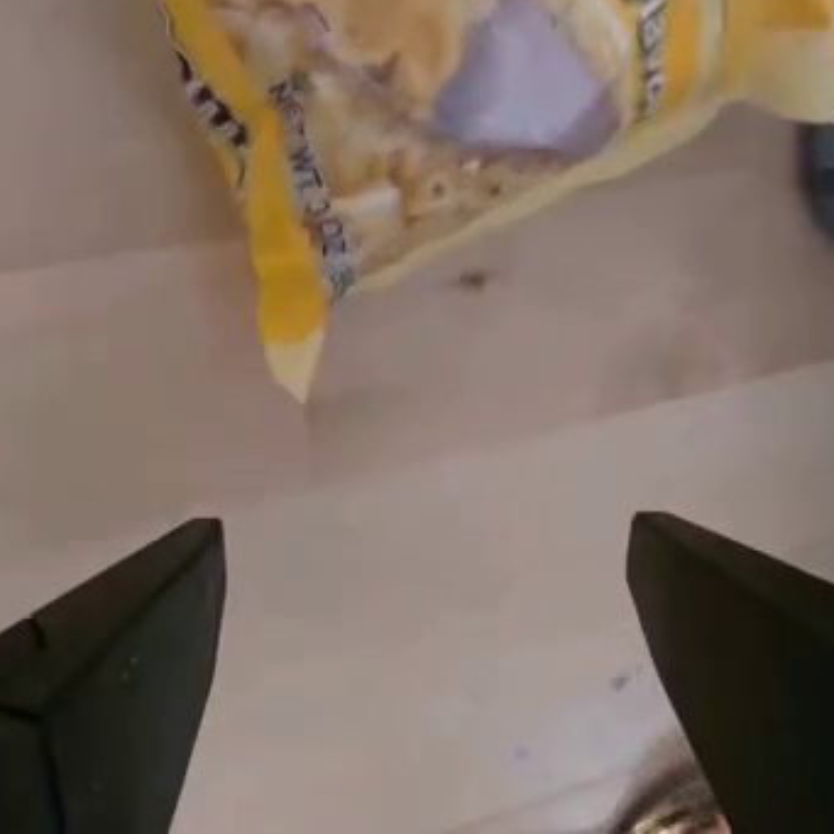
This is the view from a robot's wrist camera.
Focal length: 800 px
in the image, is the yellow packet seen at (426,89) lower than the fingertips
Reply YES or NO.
NO
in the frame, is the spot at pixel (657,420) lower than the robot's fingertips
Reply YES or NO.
NO
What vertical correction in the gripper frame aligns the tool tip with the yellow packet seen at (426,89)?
5.8cm up
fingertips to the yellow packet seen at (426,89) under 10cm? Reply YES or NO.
YES
